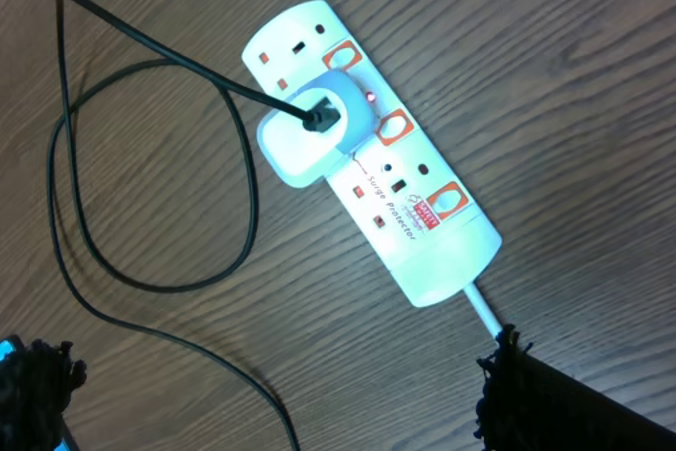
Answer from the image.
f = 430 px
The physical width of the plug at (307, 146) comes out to 2.6 in.
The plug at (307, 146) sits 9.6 in from the camera.
